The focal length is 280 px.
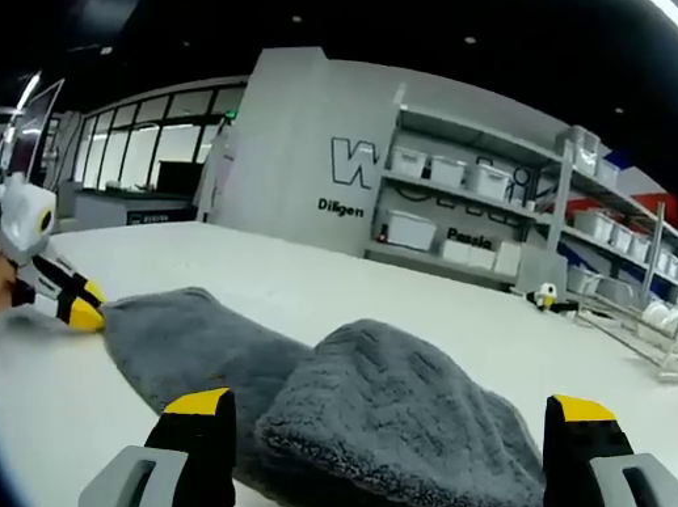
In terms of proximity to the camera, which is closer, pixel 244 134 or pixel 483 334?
pixel 483 334

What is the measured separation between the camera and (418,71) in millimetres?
2421

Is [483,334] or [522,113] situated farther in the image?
[522,113]

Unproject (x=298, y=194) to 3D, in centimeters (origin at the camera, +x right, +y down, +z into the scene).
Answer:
(-41.9, -59.4, 275.4)

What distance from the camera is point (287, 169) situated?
106.41 inches

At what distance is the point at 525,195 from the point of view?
7.726 feet

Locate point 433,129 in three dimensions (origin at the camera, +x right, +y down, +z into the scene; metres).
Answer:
(0.798, -1.129, 2.203)

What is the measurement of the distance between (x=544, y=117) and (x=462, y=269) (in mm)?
2148

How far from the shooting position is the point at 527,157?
2001 millimetres

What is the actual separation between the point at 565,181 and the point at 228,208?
3.185 metres

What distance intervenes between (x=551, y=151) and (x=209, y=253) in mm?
3252

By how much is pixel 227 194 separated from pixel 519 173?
3047mm

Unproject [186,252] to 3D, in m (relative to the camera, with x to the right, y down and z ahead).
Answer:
(-0.375, -0.009, 0.609)

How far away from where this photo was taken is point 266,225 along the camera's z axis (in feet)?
9.133

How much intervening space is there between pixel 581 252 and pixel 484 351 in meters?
3.086

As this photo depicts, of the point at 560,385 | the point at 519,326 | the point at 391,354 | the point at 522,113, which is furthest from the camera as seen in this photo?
the point at 522,113

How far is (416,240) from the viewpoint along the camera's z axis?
225.1 cm

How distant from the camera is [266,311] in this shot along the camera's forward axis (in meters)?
0.391

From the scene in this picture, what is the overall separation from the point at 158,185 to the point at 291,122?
2.342 meters

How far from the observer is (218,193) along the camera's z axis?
2.631 metres

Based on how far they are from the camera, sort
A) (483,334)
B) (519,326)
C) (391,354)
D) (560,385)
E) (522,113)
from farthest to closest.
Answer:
(522,113)
(519,326)
(483,334)
(560,385)
(391,354)

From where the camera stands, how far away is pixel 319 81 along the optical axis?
2.537 meters

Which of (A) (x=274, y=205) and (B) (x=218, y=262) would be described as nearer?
(B) (x=218, y=262)
